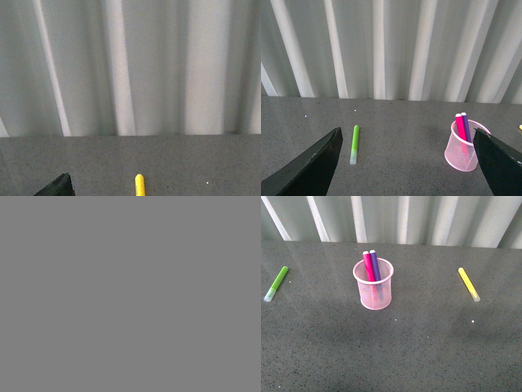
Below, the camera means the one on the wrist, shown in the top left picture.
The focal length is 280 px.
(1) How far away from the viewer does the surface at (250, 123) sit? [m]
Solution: 0.639 m
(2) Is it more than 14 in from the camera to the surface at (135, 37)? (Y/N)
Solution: Y
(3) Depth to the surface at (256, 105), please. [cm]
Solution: 61.2 cm
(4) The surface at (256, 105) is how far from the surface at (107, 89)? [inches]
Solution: 13.4 in
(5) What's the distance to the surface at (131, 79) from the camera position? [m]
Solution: 0.603 m
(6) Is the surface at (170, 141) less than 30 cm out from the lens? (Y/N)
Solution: N
